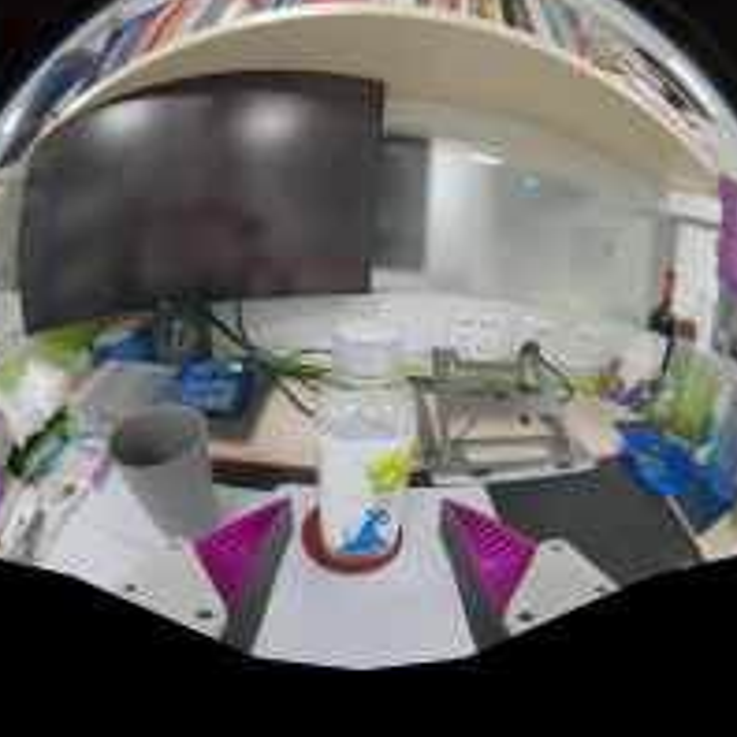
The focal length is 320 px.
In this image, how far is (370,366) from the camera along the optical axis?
168 millimetres

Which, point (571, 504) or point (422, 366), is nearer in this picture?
point (571, 504)

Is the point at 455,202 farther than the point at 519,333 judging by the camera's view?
No

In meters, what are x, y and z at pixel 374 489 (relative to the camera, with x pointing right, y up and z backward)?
(0.004, -0.073, -0.187)

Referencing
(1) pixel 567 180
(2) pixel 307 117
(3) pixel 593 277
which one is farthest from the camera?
(3) pixel 593 277

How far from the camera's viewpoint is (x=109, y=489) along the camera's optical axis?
24.4 centimetres

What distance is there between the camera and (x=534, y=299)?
0.51m

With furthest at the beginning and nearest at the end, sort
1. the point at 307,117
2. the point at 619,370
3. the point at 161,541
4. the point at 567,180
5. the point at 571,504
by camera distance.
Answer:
the point at 619,370, the point at 567,180, the point at 307,117, the point at 571,504, the point at 161,541

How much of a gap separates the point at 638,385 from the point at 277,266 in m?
0.62

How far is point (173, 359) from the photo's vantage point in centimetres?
44.3

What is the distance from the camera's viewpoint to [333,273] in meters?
0.41

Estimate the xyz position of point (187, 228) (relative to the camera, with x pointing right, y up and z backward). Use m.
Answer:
(-0.218, 0.171, -0.324)

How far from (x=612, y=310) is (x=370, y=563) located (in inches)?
25.16

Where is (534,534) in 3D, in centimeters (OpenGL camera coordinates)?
(15.9, -15.7, -25.1)

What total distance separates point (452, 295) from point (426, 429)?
224mm

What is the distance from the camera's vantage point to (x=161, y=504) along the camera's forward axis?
17.8 cm

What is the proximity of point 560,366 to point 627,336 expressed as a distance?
15.1cm

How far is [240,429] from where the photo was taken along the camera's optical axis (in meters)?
0.38

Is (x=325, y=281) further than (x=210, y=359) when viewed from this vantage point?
No

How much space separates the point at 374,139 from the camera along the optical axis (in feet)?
1.13

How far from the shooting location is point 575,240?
1.516ft

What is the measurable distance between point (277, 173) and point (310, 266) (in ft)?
0.43

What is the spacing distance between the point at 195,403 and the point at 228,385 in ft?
0.17
